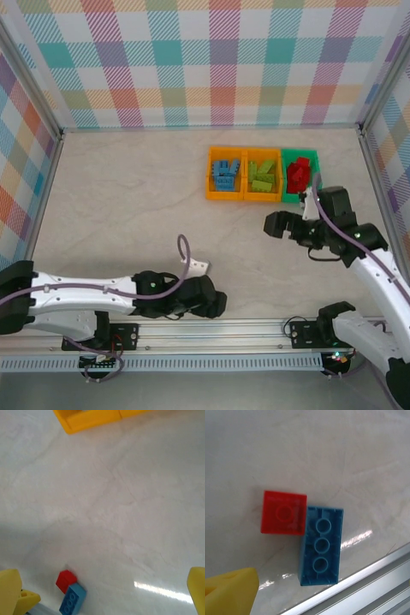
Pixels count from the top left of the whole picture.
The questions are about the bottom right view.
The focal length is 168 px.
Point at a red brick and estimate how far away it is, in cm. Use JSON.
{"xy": [284, 512], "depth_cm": 12.7}
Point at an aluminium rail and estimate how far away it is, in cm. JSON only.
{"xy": [403, 568], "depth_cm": 19.0}
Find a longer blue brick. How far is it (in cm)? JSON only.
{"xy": [321, 545], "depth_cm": 13.7}
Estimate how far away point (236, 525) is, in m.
0.14
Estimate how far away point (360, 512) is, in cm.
17.1
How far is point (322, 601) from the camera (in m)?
0.16
